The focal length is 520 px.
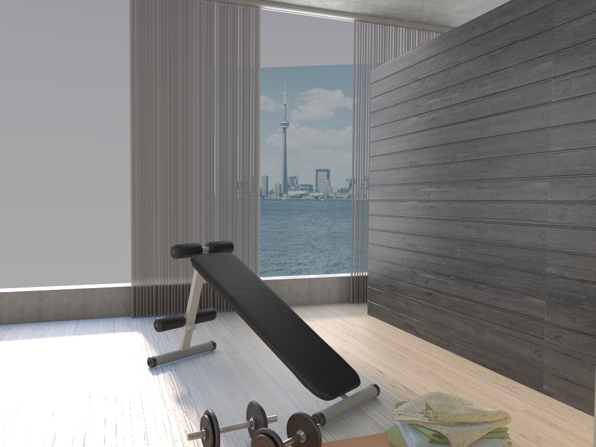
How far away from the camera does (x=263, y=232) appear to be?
3479 cm

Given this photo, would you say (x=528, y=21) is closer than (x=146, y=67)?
Yes

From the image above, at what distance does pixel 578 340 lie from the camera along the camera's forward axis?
98.6 inches

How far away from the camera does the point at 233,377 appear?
293cm

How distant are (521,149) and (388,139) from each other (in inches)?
58.1

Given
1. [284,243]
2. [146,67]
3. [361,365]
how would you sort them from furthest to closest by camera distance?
[284,243] → [146,67] → [361,365]

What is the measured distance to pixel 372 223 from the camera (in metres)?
4.47

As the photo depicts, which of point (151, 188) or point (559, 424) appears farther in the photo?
point (151, 188)

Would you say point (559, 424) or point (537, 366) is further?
point (537, 366)

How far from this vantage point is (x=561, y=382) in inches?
102

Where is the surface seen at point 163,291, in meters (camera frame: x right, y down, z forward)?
(-1.16, 0.58, 4.45)

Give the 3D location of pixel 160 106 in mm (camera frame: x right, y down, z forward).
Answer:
(-1158, -987, 4343)

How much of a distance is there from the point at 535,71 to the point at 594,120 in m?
0.48

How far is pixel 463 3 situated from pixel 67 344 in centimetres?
427

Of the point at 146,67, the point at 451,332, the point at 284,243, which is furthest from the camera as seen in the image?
the point at 284,243

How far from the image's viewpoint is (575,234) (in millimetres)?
2513

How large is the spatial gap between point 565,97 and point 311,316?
2684mm

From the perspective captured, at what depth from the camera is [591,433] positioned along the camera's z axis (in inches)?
88.6

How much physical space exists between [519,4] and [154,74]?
9.31 ft

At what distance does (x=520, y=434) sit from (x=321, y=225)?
31.9 m

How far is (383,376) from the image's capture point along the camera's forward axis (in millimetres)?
2967

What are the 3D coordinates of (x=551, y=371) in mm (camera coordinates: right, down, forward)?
(1306, 760, 2660)

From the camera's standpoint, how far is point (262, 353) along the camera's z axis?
3.38 meters
